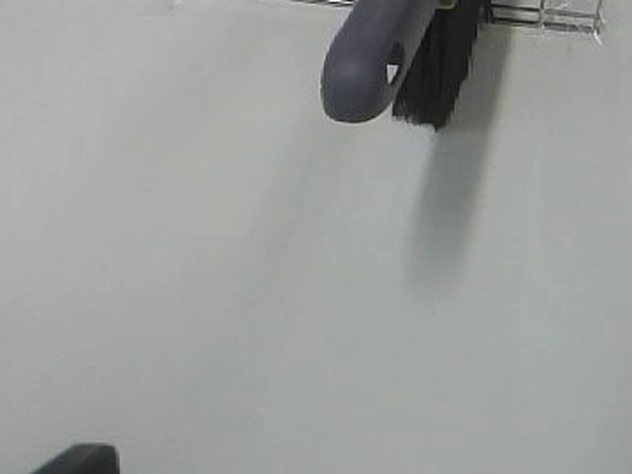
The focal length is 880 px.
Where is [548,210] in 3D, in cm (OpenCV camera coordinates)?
(12.3, -1.4, 45.7)

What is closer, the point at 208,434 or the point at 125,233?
the point at 208,434

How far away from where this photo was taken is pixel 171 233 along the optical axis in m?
0.457

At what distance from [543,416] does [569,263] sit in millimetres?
91

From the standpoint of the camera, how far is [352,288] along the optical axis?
42.8cm

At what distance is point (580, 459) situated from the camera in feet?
1.190

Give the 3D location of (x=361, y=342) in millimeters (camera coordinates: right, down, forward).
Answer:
(21, 49, 407)

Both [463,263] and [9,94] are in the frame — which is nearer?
[463,263]

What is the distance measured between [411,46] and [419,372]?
0.471ft

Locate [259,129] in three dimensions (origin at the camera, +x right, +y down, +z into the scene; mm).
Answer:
(-31, -60, 507)

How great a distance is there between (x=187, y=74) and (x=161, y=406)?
0.227 meters

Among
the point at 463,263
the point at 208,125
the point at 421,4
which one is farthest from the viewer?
the point at 208,125

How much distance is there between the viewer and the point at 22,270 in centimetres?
44.4

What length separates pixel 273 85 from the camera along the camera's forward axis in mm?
533

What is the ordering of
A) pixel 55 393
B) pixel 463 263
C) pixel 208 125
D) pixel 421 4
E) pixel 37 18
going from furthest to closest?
pixel 37 18
pixel 208 125
pixel 463 263
pixel 55 393
pixel 421 4

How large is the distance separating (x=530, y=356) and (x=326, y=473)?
0.109 m

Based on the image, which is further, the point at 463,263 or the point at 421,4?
the point at 463,263

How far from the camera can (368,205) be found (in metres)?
0.465

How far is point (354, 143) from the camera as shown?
497 mm

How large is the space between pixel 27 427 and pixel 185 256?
109mm

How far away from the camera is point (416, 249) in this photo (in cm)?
44.4

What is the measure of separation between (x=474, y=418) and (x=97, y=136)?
26.4 centimetres

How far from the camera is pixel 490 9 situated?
0.571 meters
